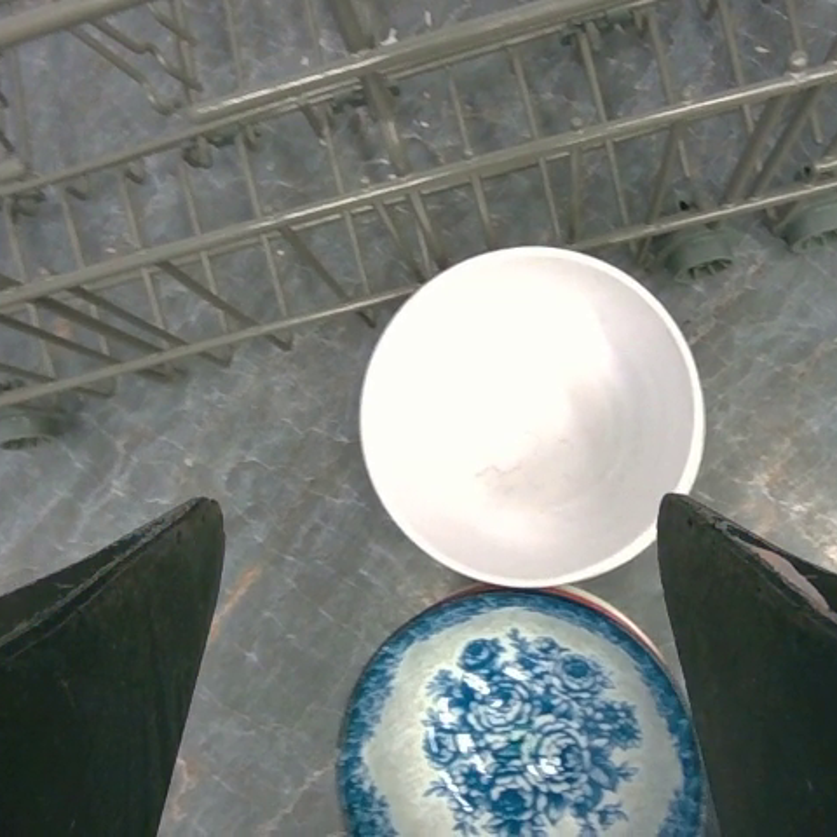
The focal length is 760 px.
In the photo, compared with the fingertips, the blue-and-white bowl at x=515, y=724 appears lower.
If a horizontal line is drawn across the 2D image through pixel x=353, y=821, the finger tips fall above it.
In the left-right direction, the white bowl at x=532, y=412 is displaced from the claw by 3.6 cm to the right.
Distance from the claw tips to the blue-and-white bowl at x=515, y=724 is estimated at 17.1 cm.
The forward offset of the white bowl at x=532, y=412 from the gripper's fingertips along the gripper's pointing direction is 10.4 cm.
